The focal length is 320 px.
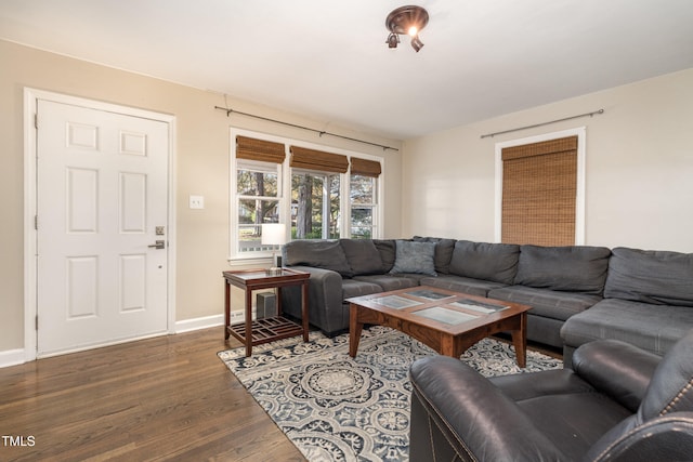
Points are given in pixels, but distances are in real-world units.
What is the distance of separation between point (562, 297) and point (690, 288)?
32.5 inches

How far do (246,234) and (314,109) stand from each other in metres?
1.66

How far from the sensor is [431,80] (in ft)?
9.85

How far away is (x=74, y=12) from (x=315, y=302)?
9.04 feet

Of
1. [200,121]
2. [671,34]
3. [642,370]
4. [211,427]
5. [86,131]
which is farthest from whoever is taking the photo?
[200,121]

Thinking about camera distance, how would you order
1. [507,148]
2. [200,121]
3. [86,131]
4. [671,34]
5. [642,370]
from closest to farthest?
[642,370] → [671,34] → [86,131] → [200,121] → [507,148]

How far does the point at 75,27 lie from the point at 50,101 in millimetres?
699

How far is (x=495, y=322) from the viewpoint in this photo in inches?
85.3

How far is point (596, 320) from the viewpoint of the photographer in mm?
2193

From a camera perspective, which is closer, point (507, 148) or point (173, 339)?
point (173, 339)

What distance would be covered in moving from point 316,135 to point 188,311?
8.31 feet

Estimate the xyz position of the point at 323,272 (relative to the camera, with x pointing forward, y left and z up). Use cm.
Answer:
(312, 22, -40)

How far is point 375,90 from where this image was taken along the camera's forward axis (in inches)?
128

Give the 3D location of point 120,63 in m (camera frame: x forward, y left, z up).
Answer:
(2.76, 1.93, 1.43)

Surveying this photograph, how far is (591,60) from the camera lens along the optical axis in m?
2.61

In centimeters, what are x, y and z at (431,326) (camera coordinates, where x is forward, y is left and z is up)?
(202, -53, -59)

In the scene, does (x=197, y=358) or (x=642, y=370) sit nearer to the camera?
(x=642, y=370)

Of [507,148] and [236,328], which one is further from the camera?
[507,148]

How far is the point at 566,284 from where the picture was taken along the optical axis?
3061mm

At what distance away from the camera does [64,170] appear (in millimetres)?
2648

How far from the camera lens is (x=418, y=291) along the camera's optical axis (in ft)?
9.80

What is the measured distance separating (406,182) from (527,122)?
187 cm

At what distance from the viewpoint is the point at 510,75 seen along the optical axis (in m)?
2.88
